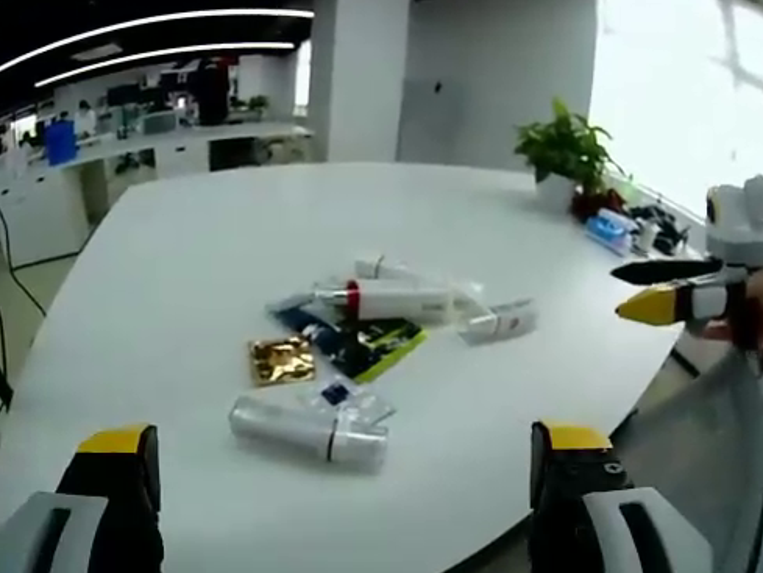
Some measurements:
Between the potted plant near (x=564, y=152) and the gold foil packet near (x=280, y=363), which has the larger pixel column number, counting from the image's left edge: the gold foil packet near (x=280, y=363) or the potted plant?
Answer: the potted plant
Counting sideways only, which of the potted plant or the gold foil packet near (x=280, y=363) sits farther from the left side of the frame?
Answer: the potted plant
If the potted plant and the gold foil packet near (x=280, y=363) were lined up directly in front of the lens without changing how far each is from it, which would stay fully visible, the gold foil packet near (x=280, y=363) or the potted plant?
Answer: the gold foil packet
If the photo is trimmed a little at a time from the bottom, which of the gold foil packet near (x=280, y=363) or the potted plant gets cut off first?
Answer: the gold foil packet
